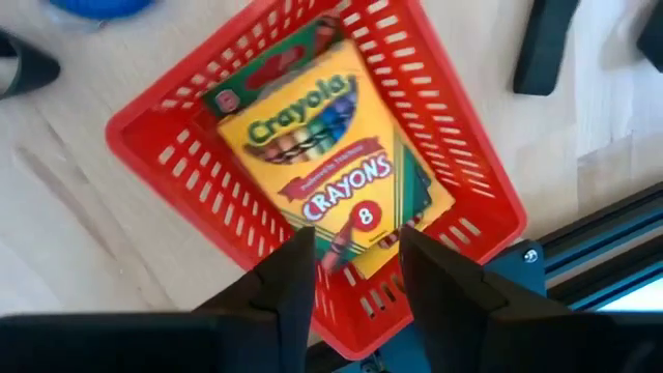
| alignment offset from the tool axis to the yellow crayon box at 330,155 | 1 cm to the left, 1 cm up. |
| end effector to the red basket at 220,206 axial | 3 cm. |
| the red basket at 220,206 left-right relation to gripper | Left. |
